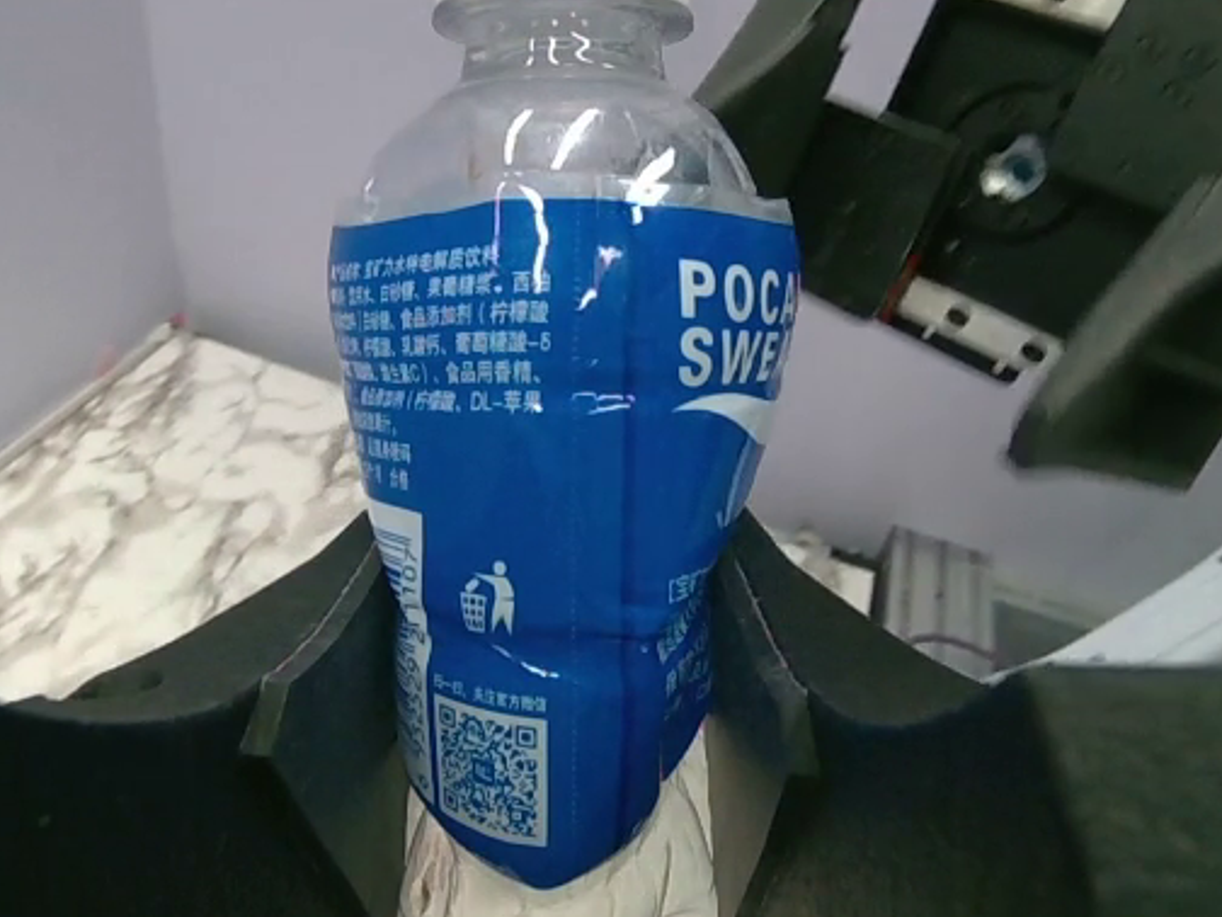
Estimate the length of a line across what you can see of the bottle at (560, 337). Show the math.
Real size ≈ 5.4 cm
Edges: (332, 287), (776, 386)
Size in pixels = √((776 − 332)² + (386 − 287)²) = 455 px
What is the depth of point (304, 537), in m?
0.769
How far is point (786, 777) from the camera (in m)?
0.074
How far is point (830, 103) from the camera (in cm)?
24.6
